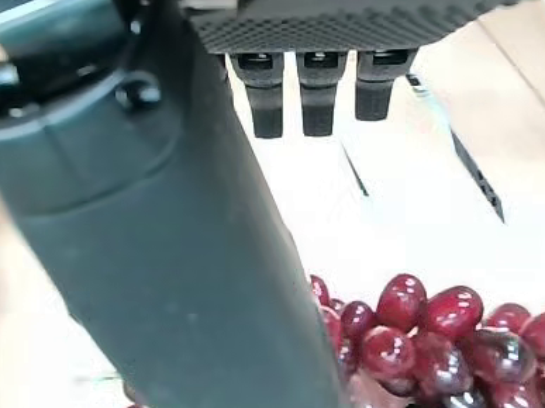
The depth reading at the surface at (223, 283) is 6.5 cm.
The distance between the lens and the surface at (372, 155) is 24.2 cm.
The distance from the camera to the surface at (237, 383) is 7.6 cm.
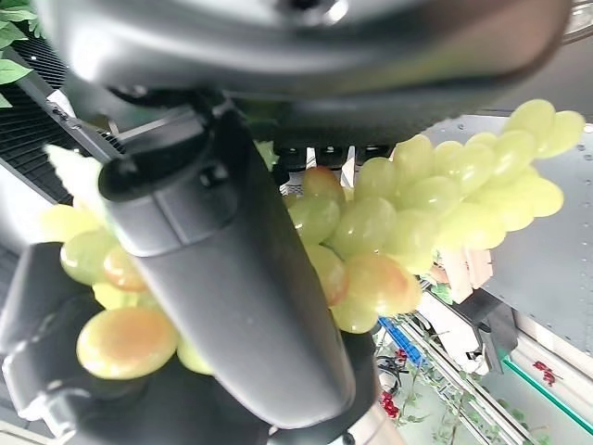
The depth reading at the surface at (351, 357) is 12.0 cm.
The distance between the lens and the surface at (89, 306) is 9.0 cm.
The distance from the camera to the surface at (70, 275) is 9.2 cm.
